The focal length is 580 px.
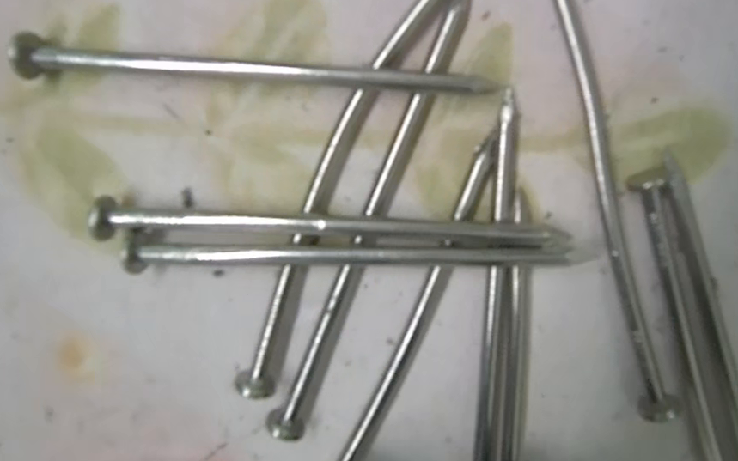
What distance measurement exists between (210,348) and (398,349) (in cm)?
3.2

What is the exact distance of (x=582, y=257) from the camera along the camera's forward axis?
96mm

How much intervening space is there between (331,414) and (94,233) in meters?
0.049

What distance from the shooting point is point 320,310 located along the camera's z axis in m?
0.101

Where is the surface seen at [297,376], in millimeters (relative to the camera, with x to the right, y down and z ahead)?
(-11, 22, 101)

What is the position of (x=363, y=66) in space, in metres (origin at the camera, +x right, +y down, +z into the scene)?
(-0.001, -0.025, 0.093)

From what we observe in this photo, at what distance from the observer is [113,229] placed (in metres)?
0.102

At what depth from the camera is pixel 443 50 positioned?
0.090 meters

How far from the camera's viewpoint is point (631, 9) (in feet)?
0.287

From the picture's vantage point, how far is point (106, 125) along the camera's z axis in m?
0.098

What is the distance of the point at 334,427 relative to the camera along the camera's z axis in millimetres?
105

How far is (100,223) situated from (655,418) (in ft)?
0.321

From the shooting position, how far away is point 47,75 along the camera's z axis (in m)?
0.098

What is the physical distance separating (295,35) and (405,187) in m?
0.029

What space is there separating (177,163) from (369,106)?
0.033 metres

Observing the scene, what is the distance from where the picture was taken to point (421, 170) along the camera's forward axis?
9.5 centimetres

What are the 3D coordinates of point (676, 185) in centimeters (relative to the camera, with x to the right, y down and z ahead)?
(5.1, -0.7, 9.1)

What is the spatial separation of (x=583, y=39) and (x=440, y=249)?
0.040m
